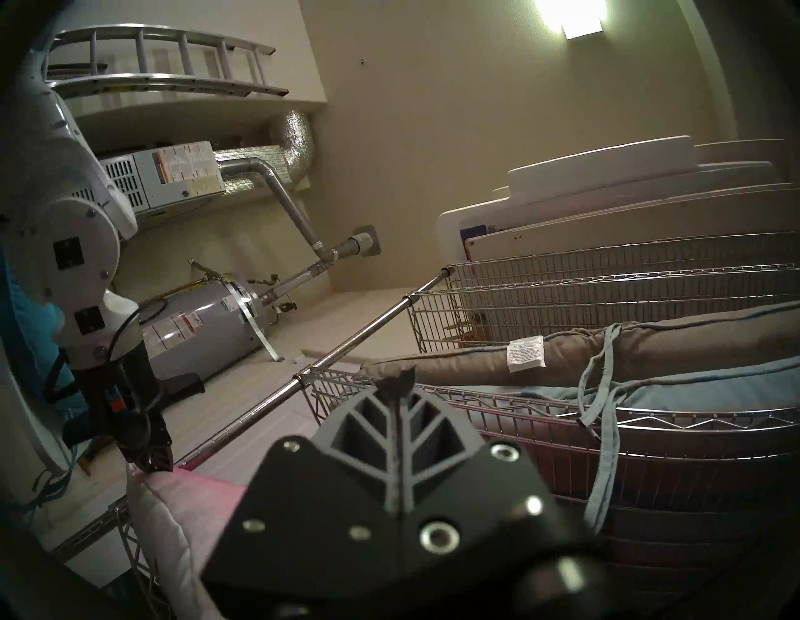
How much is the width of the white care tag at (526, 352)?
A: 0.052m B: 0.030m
A
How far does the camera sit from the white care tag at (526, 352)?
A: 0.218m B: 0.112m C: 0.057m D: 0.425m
D
